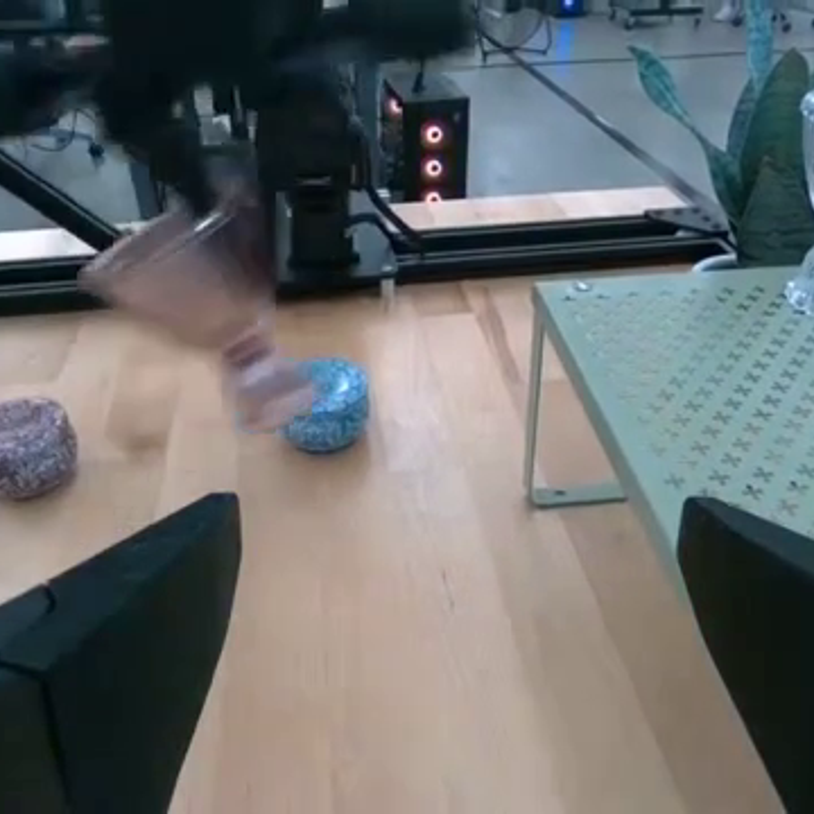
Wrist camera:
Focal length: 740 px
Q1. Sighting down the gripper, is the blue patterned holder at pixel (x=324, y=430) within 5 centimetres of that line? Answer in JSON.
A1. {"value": false}

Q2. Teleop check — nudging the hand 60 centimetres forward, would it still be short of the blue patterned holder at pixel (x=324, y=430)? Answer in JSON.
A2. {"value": false}

